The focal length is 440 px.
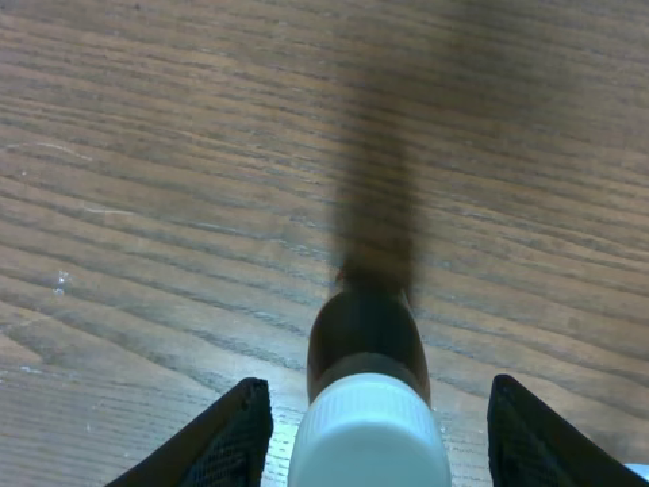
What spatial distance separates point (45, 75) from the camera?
0.192m

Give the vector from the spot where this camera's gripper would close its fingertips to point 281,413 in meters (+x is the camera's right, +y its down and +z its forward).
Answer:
(-0.027, 0.039, 0.097)

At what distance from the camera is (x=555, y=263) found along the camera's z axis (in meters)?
0.175

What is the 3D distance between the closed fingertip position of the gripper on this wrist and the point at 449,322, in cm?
9.8

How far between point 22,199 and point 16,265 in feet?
0.093

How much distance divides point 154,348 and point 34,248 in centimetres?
6.6

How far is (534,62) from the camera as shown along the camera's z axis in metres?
0.171

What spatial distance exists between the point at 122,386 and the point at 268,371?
0.064 m

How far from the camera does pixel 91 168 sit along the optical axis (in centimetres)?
19.3

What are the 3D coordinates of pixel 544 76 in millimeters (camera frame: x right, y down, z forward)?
(90, -68, 171)

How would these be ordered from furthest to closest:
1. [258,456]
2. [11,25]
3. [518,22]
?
[11,25]
[518,22]
[258,456]

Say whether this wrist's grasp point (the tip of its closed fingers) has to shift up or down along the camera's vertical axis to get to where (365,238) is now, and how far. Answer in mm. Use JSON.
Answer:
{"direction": "up", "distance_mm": 36}

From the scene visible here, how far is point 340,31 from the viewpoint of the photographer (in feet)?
0.585

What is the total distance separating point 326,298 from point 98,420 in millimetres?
113

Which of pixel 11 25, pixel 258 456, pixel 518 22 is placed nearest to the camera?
pixel 258 456

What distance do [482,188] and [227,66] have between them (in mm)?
116

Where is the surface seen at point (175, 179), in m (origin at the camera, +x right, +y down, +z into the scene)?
(-0.061, -0.027, 0.189)

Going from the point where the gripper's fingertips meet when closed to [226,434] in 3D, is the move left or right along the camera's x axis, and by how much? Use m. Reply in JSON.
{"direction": "left", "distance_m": 0.025}

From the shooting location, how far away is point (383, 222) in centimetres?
18.2

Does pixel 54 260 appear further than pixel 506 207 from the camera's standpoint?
Yes

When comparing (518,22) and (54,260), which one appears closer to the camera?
(518,22)

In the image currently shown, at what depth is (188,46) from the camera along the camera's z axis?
185mm

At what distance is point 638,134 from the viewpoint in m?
0.168

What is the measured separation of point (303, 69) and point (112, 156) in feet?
0.285

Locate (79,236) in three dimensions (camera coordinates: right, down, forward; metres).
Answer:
(-0.102, -0.003, 0.195)

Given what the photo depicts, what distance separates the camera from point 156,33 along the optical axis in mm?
186

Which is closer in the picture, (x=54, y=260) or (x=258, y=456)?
(x=258, y=456)
